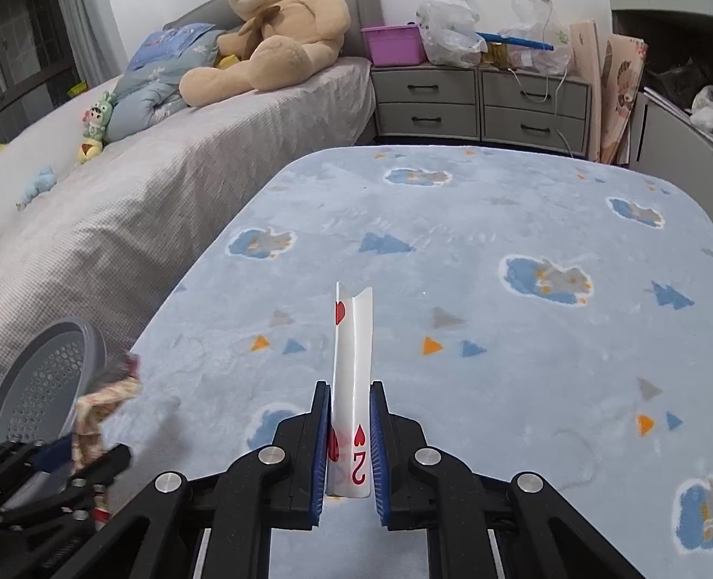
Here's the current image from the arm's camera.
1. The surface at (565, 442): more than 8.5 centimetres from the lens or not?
Yes
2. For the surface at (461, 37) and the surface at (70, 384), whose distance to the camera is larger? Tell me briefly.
The surface at (461, 37), by depth.
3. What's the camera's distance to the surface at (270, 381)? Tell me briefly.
Roughly 23.2 centimetres from the viewpoint.
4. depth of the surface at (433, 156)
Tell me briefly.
Roughly 45.6 centimetres from the viewpoint.
